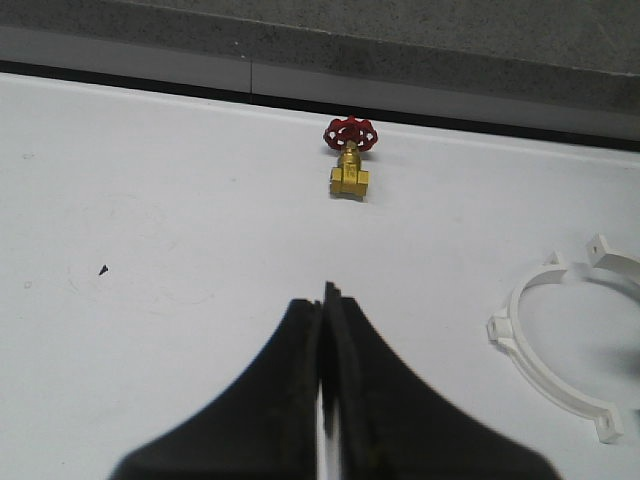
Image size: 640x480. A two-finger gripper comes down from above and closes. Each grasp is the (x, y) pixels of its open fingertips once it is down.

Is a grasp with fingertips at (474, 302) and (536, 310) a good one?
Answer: Yes

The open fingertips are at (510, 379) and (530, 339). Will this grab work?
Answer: Yes

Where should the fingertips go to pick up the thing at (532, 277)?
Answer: [[476, 328], [527, 333]]

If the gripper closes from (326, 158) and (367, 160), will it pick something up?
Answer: Yes

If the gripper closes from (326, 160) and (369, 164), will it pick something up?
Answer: Yes

